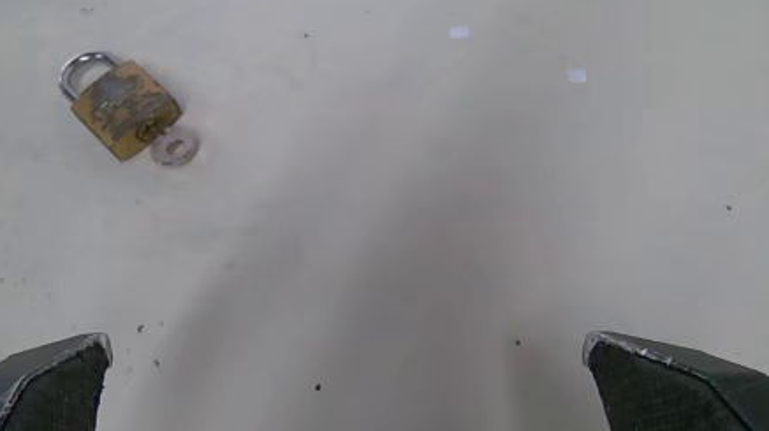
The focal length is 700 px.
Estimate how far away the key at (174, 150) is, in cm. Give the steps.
True size ≈ 1.2 cm
Edge pixels: (158, 164), (196, 131)
Size in the image = √((196 - 158)² + (164 - 131)²) = 50 px
Distance from the camera = focal length × true size / size in the image = 700 × 1.2 / 50 = 16.8 cm
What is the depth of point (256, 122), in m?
0.171
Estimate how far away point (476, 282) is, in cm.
14.0
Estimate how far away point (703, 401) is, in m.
0.075
